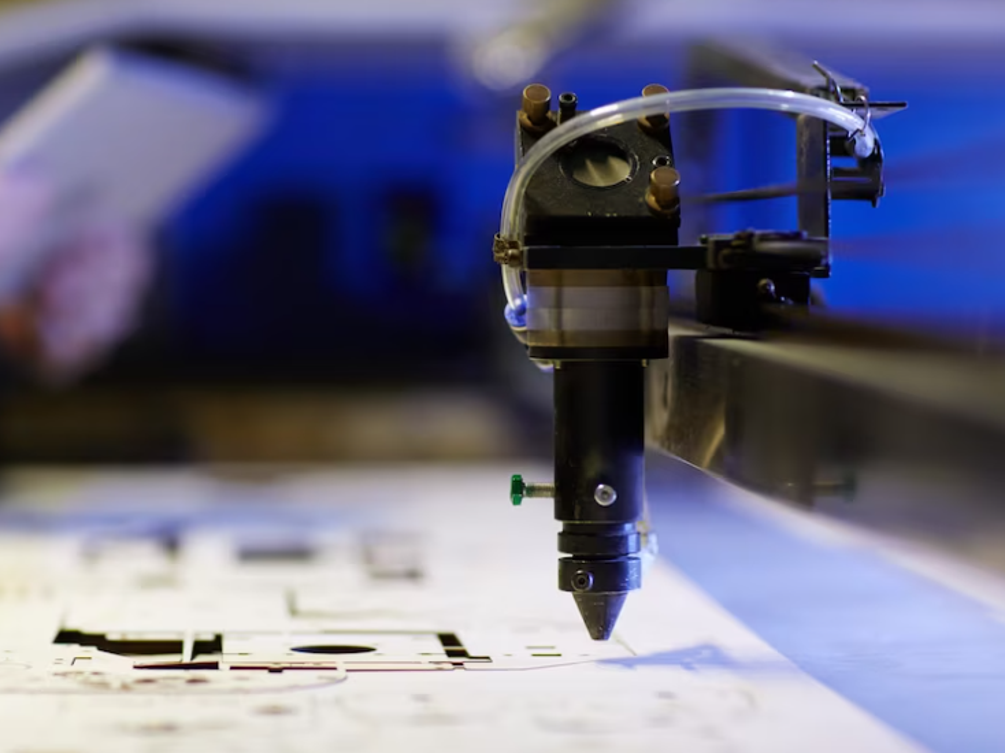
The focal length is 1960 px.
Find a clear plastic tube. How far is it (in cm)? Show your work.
Position in the image: (646, 110)
Opposite edges: (504, 206), (833, 101)
Apparent size = sqrt((833 - 504)^2 + (206 - 101)^2) = 345 px
Physical size: about 9.9 cm
Distance = focal length * physical size / apparent size = 1960 * 9.9 / 345 = 56.2 cm
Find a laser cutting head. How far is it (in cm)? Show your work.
Position in the image: (596, 332)
Opposite edges: (575, 97), (600, 635)
Apparent size = sqrt((600 - 575)^2 + (635 - 97)^2) = 539 px
Physical size: about 16.2 cm
Distance = focal length * physical size / apparent size = 1960 * 16.2 / 539 = 58.9 cm
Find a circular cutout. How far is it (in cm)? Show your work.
Position in the image: (334, 649)
Opposite edges: (293, 649), (374, 649)
Apparent size = 374 - 293 = 81 px
Physical size: about 2.7 cm
Distance = focal length * physical size / apparent size = 1960 * 2.7 / 81 = 65.3 cm
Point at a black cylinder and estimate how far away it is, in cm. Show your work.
Position in the image: (599, 441)
Opposite edges: (599, 362), (599, 530)
Apparent size = 530 - 362 = 168 px
Physical size: about 5.2 cm
Distance = focal length * physical size / apparent size = 1960 * 5.2 / 168 = 60.7 cm
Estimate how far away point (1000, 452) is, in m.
0.562
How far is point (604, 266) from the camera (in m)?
0.571
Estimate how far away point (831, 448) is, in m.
0.631
